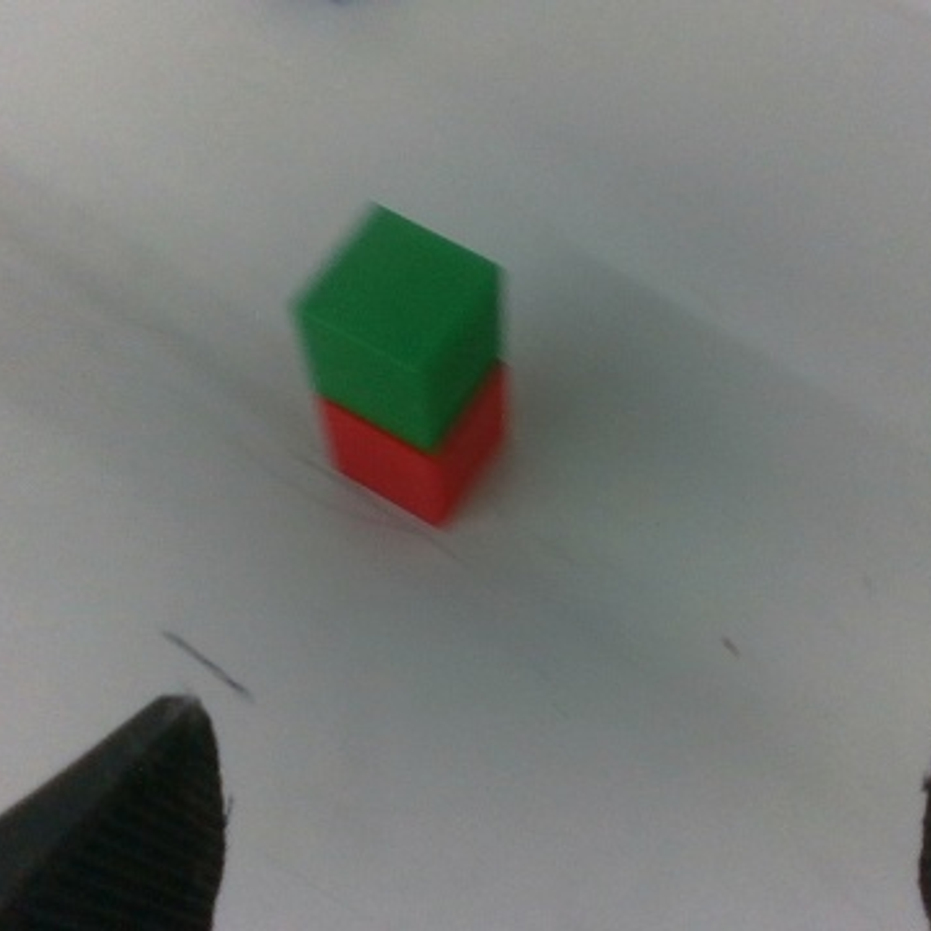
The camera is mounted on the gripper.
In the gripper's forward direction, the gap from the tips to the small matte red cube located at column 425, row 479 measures 29.9 centimeters.
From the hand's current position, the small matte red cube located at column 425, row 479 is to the left.
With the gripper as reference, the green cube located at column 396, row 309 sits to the left.
